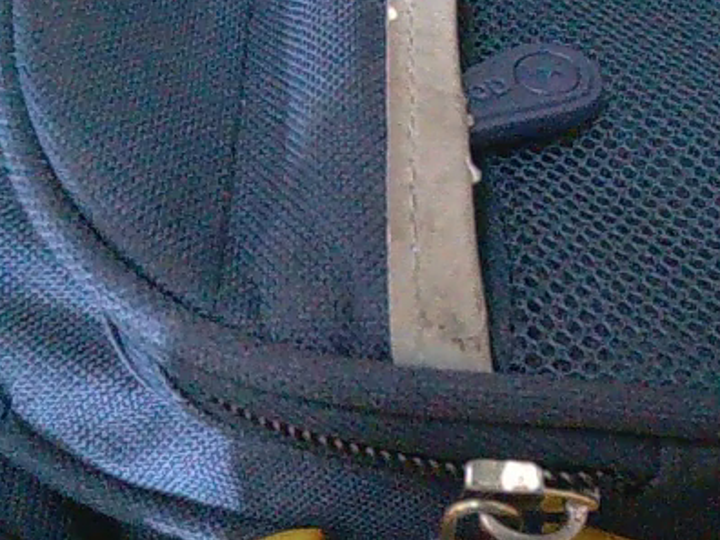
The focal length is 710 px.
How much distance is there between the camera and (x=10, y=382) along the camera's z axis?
0.09 meters

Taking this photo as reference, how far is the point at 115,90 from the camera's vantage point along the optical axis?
3.79 inches

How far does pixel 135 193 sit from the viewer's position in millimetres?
89

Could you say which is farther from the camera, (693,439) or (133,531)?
(133,531)

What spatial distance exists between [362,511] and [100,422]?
0.109ft

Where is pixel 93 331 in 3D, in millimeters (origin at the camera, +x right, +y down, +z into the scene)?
(-32, 7, 87)

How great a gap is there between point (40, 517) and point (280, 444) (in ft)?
0.12

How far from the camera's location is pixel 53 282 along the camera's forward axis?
0.09 metres

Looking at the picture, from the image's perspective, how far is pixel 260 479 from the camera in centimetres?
8.2

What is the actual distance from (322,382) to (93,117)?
0.05m

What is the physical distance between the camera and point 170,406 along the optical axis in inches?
3.30

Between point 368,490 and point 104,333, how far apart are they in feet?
0.12

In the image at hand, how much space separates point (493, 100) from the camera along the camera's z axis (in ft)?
0.31

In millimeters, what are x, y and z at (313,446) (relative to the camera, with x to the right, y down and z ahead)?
(-5, 19, 77)

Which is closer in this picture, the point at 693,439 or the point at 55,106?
the point at 693,439

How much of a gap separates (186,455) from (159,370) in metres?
0.01

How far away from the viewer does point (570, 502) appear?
0.07 metres

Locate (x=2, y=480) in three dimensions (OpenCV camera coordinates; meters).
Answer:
(-0.046, 0.027, 0.094)

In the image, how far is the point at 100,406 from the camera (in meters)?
0.09
